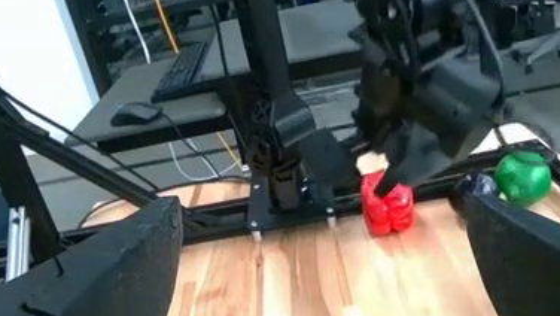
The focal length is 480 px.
Camera-to-point x=319, y=154 range? Measure in centimeters.
Roughly 55.5 cm from the viewpoint.

closer one? point x=352, y=20 / point x=356, y=306
Should be point x=356, y=306.

I need to know which is nearer the camera, point x=136, y=218 or point x=523, y=76.
point x=136, y=218

Where along the depth axis is point x=393, y=306, counting from the camera? Measure in centimeters.
The camera is 51.7 cm from point x=393, y=306.

Checking: how far is point x=179, y=58 from my camera right now? Measure in centimeters.
It's about 140.2 cm away.

Can you estimate how far point x=136, y=218 is from point x=356, y=306? Measure in centimeters.
Best guess: 47.2 cm.

What's the spatial distance between point x=523, y=76 and point x=179, y=58? Measure in centimeters.
The distance is about 266.7 cm.

